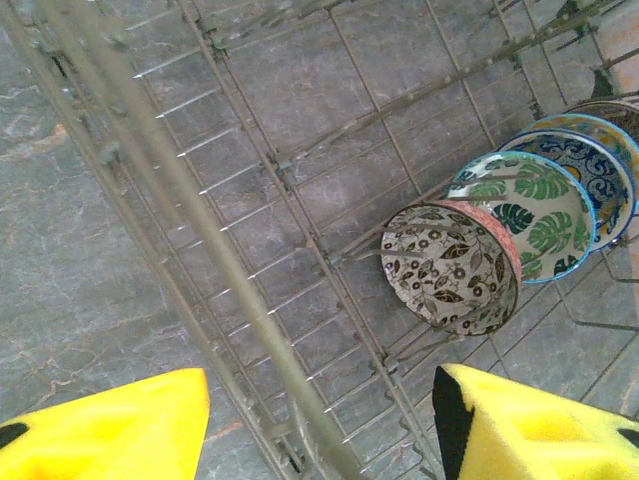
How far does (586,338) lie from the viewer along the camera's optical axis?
0.476 m

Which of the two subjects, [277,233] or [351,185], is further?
[351,185]

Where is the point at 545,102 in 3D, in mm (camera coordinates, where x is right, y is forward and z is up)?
(290, 488, 173)

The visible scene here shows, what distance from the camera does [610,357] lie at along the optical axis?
489mm

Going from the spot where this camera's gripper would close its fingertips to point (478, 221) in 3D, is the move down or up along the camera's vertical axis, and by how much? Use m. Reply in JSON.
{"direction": "up", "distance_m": 0.048}

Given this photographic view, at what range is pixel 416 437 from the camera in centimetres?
37.1

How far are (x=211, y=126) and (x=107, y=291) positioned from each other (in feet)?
0.499

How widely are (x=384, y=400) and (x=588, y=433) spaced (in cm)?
32.3

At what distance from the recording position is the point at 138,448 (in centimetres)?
6.3

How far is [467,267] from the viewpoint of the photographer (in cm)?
33.8

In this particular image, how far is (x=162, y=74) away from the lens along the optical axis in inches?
12.33

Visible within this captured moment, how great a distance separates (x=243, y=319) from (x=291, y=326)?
1.65 inches

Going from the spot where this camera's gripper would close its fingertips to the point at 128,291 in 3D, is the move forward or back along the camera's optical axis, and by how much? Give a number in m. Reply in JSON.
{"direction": "forward", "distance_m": 0.196}

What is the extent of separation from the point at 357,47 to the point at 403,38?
0.059 meters

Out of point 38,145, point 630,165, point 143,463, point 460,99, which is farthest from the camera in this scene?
point 460,99

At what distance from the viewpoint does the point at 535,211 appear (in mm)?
364

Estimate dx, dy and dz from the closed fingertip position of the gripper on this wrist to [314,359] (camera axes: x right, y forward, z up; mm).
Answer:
(-2, 246, -68)

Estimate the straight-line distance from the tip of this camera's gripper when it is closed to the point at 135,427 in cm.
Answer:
4.2

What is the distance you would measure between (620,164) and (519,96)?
0.661 ft

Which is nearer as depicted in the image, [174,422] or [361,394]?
[174,422]

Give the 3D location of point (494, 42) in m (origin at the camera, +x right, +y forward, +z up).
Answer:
(0.214, 0.463, 0.236)

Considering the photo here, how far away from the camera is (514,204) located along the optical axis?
1.232 feet

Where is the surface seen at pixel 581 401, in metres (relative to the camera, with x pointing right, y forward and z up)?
(0.317, 0.462, -0.190)

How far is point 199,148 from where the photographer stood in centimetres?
31.9

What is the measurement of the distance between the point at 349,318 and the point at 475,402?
289 millimetres

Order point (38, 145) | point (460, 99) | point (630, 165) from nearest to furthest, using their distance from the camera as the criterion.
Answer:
point (38, 145)
point (630, 165)
point (460, 99)

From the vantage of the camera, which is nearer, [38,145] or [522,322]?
[38,145]
